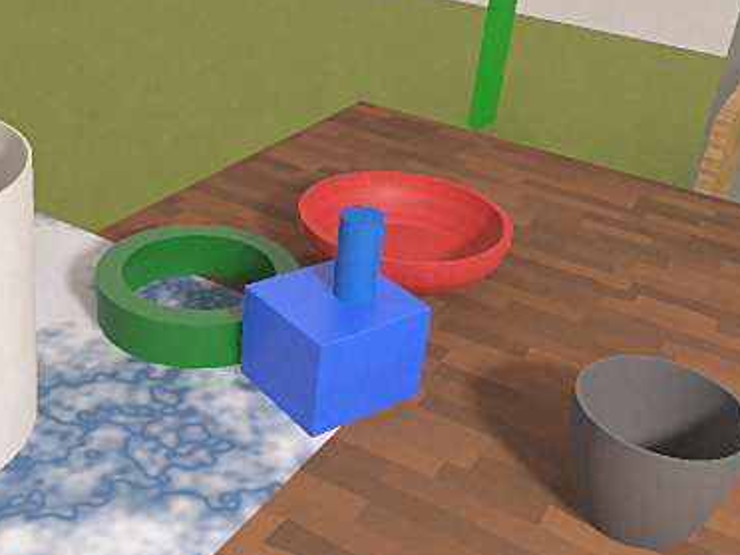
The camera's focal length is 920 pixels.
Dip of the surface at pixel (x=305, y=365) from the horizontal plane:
90 deg
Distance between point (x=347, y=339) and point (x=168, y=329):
90 millimetres
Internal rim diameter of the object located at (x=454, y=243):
111 millimetres
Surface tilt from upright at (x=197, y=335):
2 deg
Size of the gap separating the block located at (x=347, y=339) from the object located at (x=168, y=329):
5 millimetres
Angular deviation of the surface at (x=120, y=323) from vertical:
0 deg
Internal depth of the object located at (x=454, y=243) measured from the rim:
26 millimetres
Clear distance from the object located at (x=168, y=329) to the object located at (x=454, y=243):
15 millimetres
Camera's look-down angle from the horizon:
29 deg
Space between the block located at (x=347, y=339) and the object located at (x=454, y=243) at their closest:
24 millimetres
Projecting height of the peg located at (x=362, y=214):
38 millimetres
